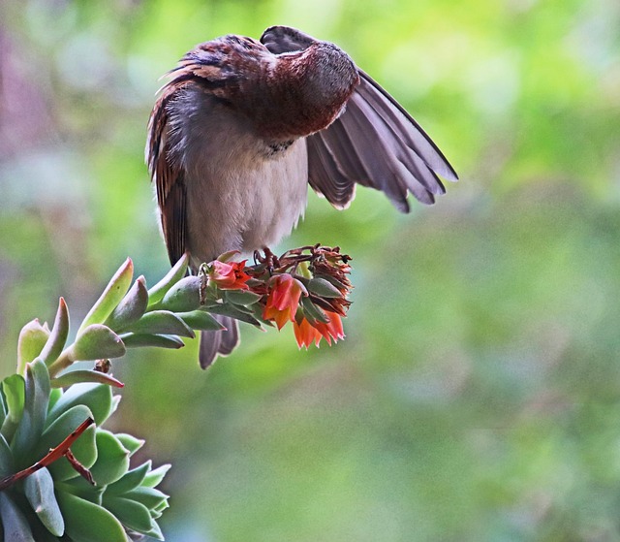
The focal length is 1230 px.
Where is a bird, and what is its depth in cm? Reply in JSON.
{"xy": [273, 148], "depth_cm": 43.2}
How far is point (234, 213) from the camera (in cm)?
45.1
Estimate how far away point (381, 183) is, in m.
0.419
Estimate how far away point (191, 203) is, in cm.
45.7
